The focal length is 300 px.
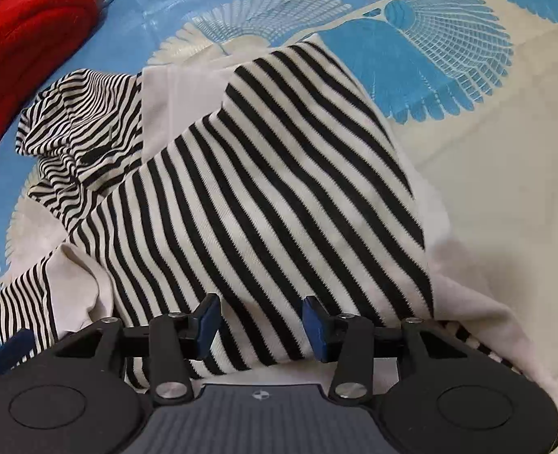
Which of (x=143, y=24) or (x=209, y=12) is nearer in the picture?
(x=209, y=12)

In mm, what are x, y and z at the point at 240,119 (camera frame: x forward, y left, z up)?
(198, 26, 73)

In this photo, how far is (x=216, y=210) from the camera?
0.19 metres

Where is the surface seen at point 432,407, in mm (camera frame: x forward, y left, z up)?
(48, -32, -36)

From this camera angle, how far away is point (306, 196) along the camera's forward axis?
178 mm

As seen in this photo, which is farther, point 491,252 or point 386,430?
point 491,252

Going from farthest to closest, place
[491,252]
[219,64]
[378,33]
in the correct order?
[219,64] → [378,33] → [491,252]

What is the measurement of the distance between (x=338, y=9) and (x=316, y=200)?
222 millimetres

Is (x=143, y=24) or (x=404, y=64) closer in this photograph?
(x=404, y=64)

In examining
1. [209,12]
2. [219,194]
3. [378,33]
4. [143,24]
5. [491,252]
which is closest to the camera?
[491,252]

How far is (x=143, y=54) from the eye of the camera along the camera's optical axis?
335mm

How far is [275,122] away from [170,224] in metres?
0.10

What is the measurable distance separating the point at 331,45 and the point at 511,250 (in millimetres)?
217

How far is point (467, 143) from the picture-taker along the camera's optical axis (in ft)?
0.56

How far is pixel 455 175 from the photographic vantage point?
0.17 m

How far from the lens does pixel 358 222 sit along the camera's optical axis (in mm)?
164

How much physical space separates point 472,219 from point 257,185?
13.6cm

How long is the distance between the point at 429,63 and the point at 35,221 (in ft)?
1.45

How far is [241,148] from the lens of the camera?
0.20 metres

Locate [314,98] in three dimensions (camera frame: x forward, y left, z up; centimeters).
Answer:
(19.7, -2.5, 8.9)

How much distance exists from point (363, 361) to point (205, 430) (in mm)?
42

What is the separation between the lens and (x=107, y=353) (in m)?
0.07

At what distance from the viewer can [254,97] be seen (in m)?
0.20
